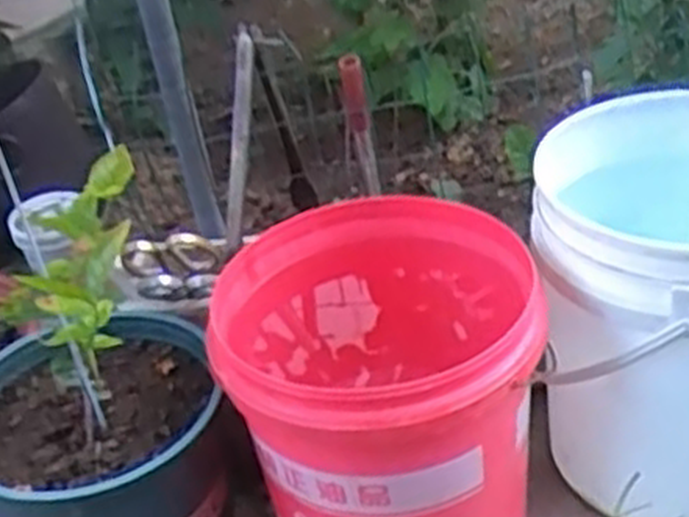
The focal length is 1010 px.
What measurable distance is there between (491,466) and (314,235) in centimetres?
29.4

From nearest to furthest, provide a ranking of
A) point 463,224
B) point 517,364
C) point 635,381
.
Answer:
1. point 517,364
2. point 635,381
3. point 463,224

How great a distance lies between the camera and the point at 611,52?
3.859 feet

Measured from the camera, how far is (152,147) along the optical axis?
5.005ft

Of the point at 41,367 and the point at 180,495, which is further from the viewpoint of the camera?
the point at 41,367

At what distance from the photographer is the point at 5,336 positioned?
1122 millimetres

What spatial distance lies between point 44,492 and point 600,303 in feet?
1.692

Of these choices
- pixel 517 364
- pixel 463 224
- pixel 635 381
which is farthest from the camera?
pixel 463 224

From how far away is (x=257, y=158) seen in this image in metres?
1.550

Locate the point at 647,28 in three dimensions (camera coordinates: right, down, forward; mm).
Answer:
(350, -265, 1170)

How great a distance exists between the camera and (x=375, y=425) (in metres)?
0.812

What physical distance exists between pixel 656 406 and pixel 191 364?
1.496 feet

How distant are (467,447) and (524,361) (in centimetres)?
8.9

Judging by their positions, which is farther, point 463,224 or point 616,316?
point 463,224

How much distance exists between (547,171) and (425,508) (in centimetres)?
36.7

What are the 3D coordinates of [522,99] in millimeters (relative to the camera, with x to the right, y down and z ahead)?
(282, -252, 1607)

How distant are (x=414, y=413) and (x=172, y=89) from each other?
52.6 cm

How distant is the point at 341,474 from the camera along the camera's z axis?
86.6 centimetres

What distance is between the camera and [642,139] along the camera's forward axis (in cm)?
104.4

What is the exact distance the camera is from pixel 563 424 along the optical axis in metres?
1.046

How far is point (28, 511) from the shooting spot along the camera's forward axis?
88.3 cm

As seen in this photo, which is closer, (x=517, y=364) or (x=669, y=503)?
(x=517, y=364)

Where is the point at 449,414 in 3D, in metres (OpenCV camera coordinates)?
(0.084, 0.126, 0.810)
